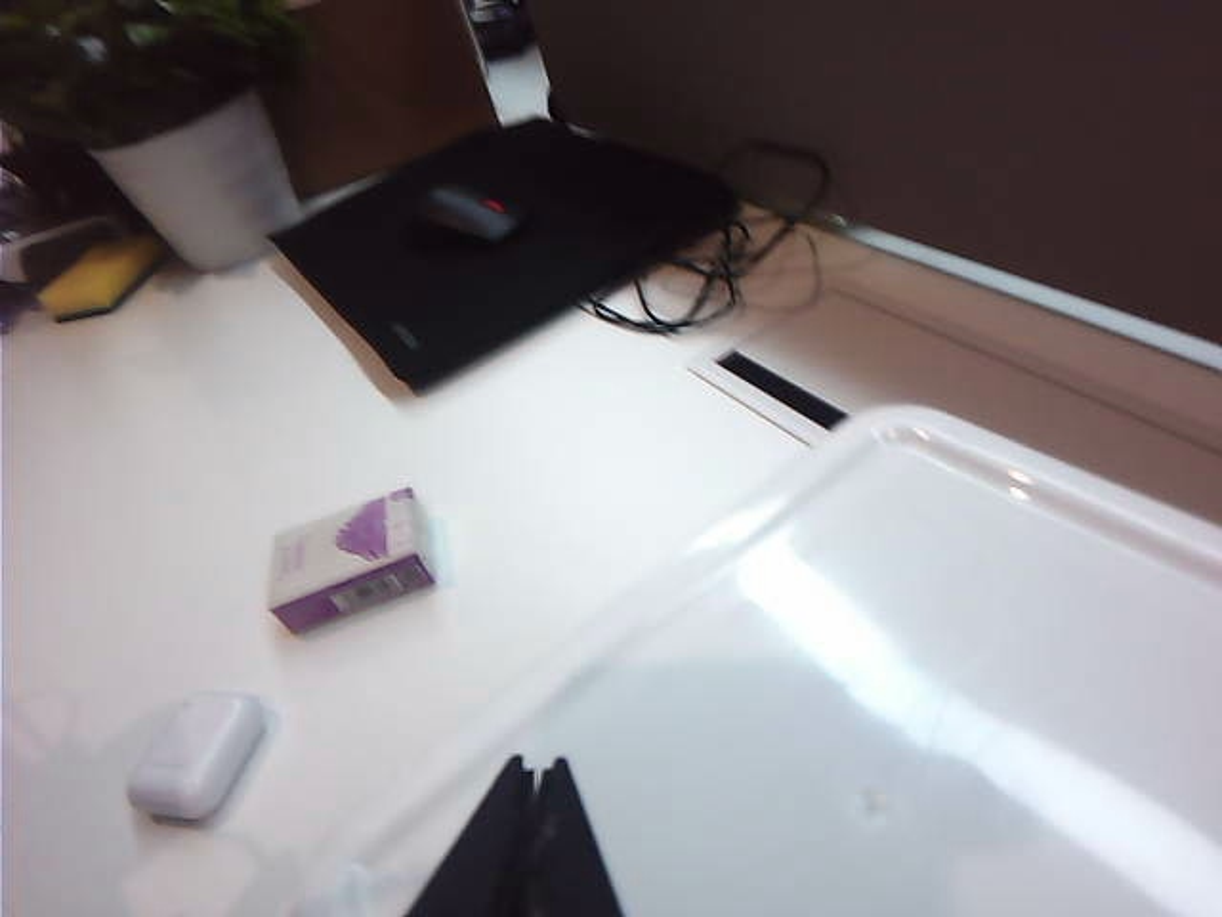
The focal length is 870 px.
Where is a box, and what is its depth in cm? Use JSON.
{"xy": [350, 562], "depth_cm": 42.5}
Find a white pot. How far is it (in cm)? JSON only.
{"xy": [205, 180], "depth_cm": 78.4}
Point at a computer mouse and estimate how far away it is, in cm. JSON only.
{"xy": [451, 209], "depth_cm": 68.5}
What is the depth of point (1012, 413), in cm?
42.3
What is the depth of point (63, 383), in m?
0.74
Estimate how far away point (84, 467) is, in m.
0.62
